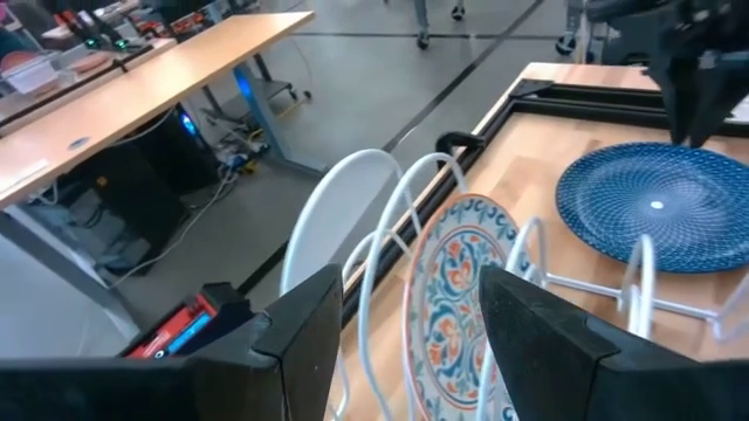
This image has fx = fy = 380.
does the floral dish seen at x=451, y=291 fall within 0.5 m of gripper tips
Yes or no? yes
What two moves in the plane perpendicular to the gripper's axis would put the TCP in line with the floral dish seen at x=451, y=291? right 0.045 m and down 0.099 m
